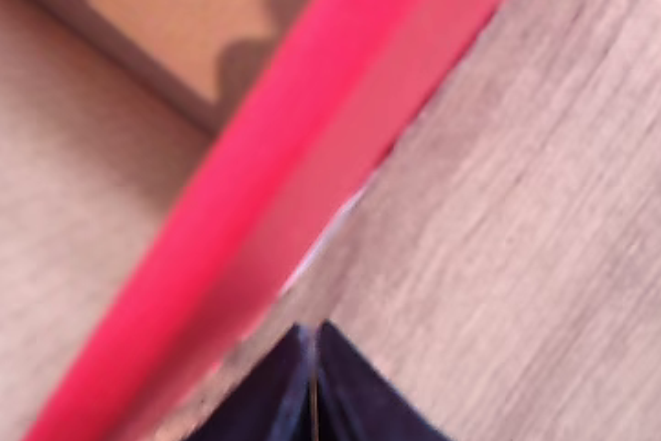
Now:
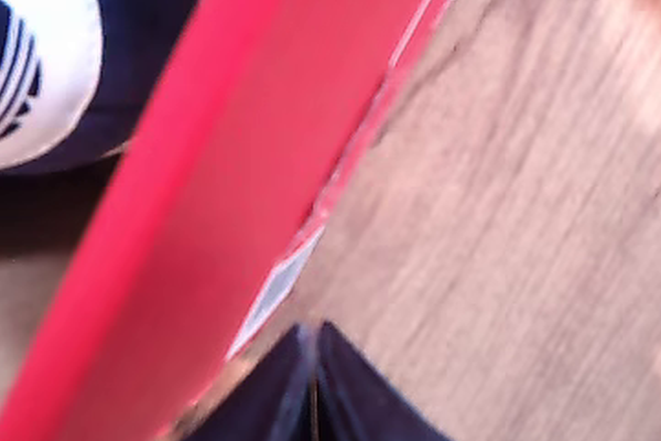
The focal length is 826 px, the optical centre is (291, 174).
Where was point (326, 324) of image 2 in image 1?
on the gripper
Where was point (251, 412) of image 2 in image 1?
on the gripper
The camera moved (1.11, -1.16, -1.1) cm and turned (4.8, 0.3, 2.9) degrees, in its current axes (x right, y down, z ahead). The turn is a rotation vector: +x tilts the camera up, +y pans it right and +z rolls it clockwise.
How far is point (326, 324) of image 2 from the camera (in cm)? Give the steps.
Match in image 1: it moves with the camera, so can't triangulate
Depth ≈ 13.0 cm
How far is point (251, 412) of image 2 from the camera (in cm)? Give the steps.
Match in image 1: it moves with the camera, so can't triangulate
Depth ≈ 10.0 cm
